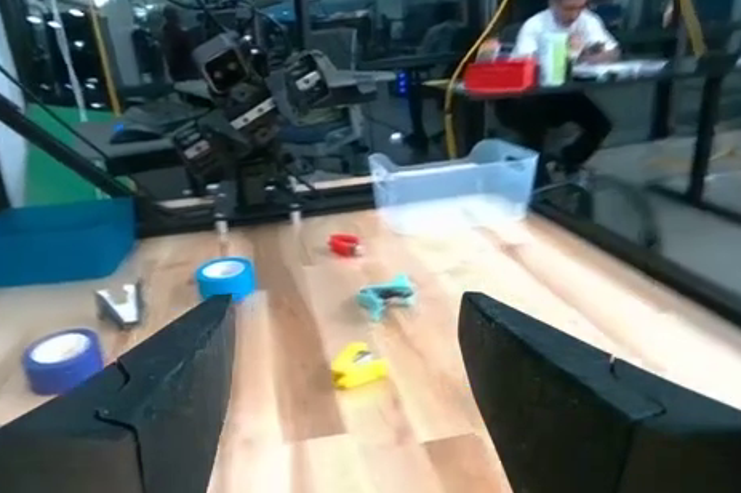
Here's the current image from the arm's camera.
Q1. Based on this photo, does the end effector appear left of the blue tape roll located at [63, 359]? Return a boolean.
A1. false

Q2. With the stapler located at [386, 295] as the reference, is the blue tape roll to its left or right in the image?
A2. left

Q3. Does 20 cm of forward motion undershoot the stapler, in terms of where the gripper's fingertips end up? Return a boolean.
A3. true

